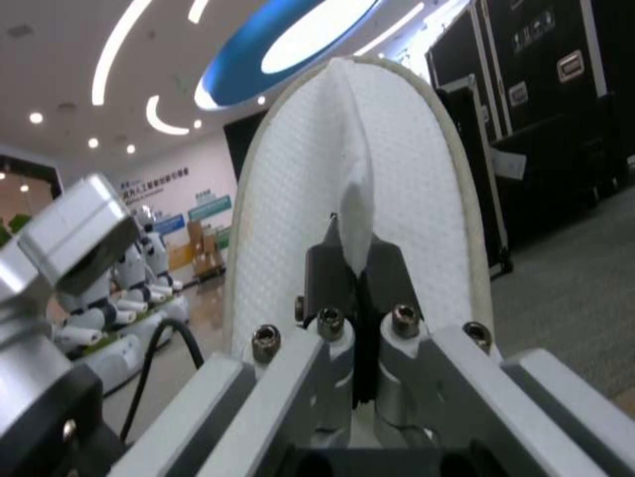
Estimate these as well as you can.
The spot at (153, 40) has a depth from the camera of 420.8 cm.
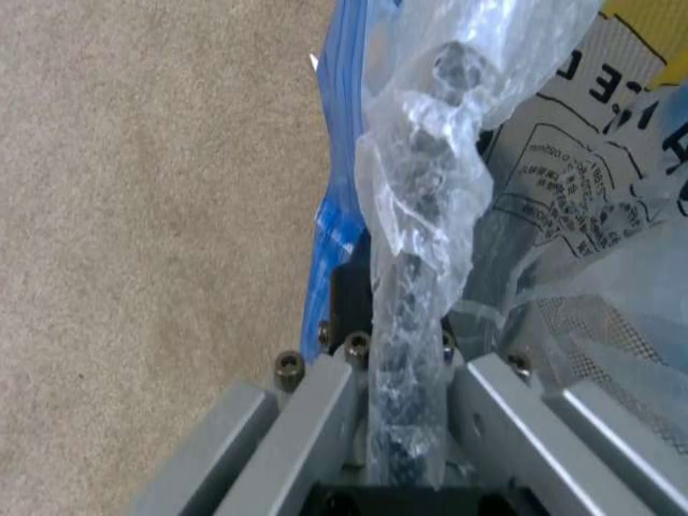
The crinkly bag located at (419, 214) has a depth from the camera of 8.6 cm.
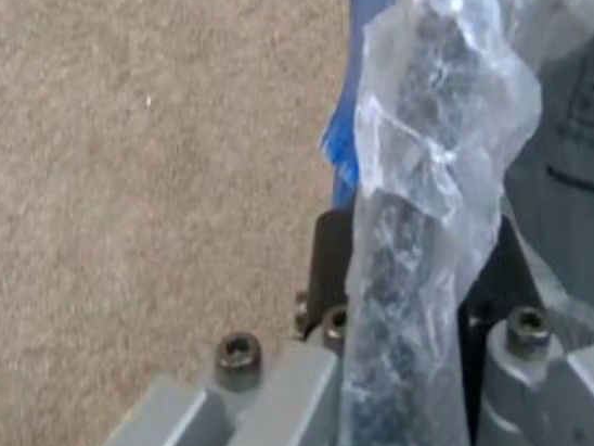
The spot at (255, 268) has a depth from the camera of 32.5 cm.
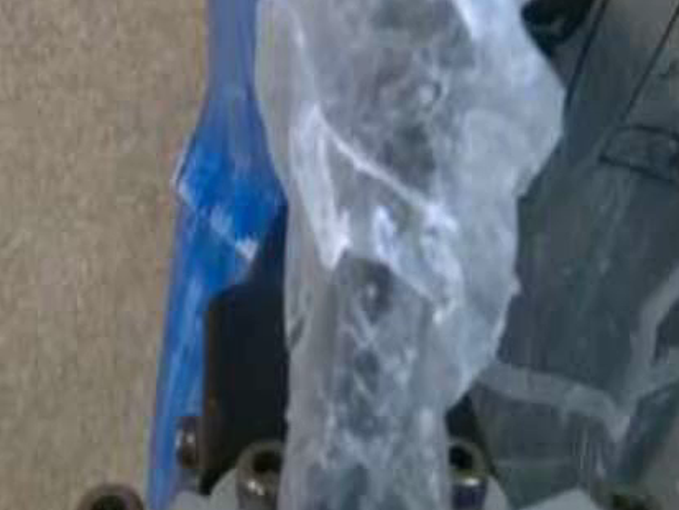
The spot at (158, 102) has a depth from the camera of 34.6 cm.
